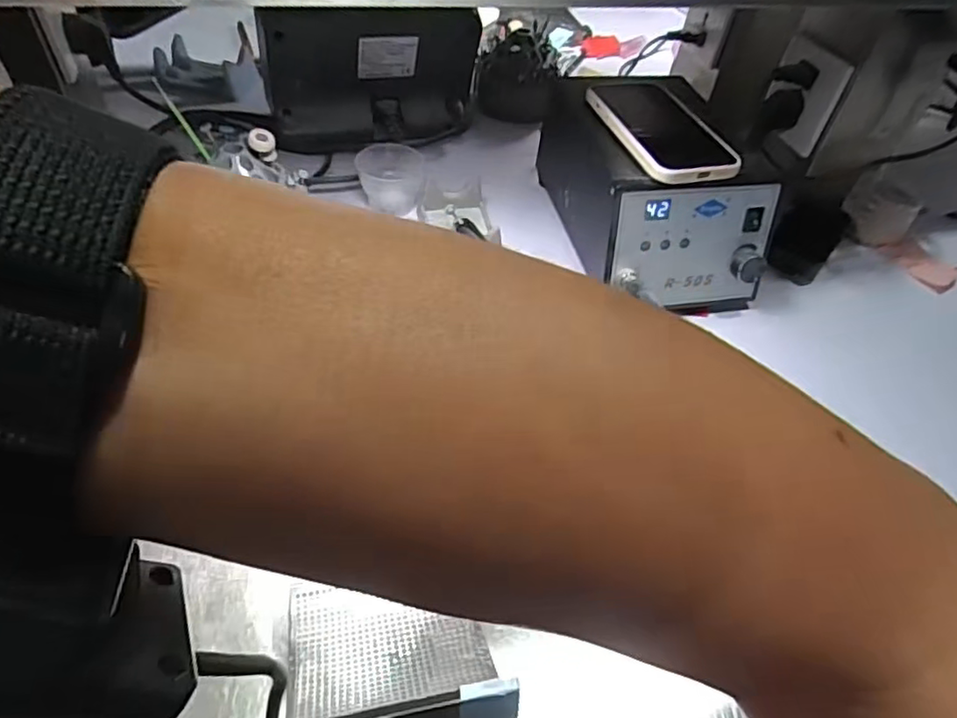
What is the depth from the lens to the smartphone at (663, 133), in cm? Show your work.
Edges: (602, 84), (712, 181)
Physical span parallel to the image plane ≈ 12.2 cm
Span in pixels = sqrt((712 - 602)^2 + (181 - 84)^2) = 147 px
Focal length ≈ 610 px
Distance from the camera = focal length * physical span / span in pixels = 610 * 12.2 / 147 = 50.6 cm
